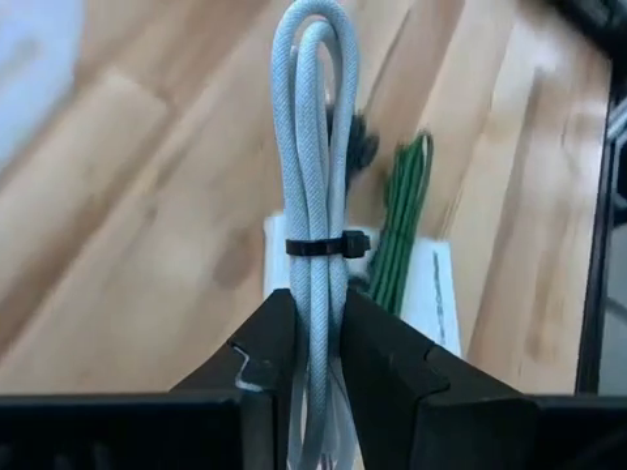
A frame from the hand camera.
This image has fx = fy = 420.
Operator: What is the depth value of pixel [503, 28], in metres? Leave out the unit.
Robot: 0.406
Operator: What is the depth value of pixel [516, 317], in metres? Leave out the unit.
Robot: 0.301
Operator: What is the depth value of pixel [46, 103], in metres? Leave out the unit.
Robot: 0.200
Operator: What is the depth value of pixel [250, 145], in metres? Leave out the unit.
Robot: 0.246
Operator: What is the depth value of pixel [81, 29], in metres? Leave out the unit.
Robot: 0.221
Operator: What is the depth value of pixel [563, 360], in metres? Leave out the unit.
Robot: 0.309
